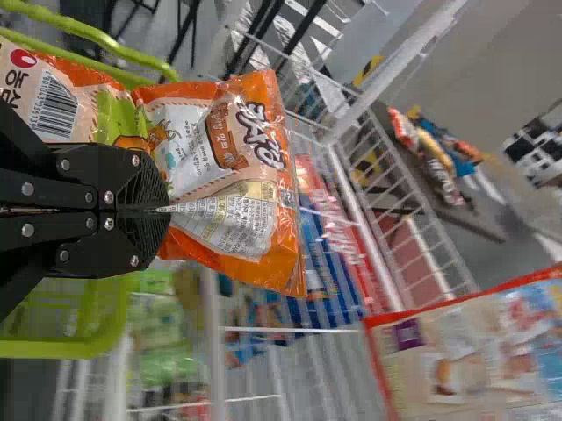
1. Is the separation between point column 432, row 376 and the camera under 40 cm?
yes
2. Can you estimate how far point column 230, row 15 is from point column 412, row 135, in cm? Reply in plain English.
121.8 cm
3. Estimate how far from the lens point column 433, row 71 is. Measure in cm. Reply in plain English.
Its depth is about 189.7 cm.
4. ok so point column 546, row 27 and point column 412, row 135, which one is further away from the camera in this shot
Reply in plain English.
Point column 546, row 27, by depth.
